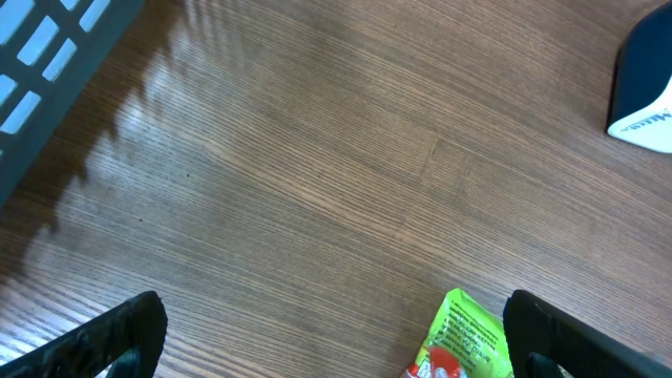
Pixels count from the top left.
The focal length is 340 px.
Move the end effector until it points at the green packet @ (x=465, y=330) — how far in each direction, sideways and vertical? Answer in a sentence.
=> The end effector points straight at the green packet @ (x=465, y=330) after shifting 97 mm right and 136 mm down.
